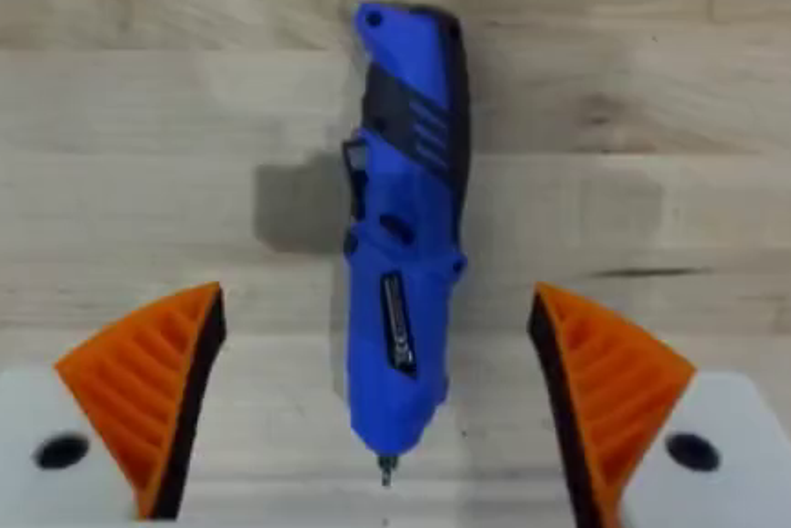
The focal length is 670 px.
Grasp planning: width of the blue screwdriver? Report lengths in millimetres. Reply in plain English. Best guess: 51 mm.
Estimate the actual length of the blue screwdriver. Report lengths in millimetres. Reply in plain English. I make the blue screwdriver about 201 mm.
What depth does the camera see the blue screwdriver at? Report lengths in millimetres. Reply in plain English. 279 mm from the camera.
